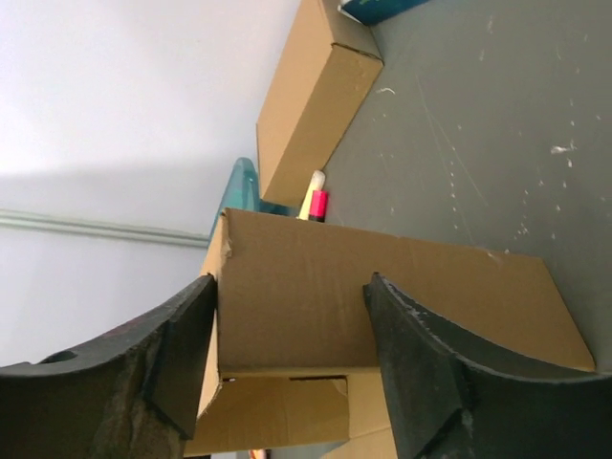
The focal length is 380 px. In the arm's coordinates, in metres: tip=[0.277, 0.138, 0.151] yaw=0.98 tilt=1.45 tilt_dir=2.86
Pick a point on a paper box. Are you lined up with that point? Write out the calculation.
Paper box: at (330, 64)
Going straight down, the gripper lands at: (296, 283)
Error right in the image ≈ -0.139 m (as if seen from straight overhead; perspective puts the point's pixel right of the landing spot)
Error up in the image ≈ 0.276 m
Image right, in the arm's axes = (cos(yaw), sin(yaw)) = (cos(0.98), sin(0.98)) = (0.557, 0.830)
Image up, in the arm's axes = (-sin(yaw), cos(yaw)) = (-0.830, 0.557)
Move = error right · image right + error up · image up = -0.139 · (0.557, 0.830) + 0.276 · (-0.830, 0.557) = (-0.307, 0.038) m
Target = tip + move = (0.277, 0.138) + (-0.307, 0.038) = (-0.030, 0.176) m
Distance to move = √((-0.307)² + 0.038²) = 0.309 m
Lined up (within 0.02 m)? 0.309 ≥ 0.02, so no
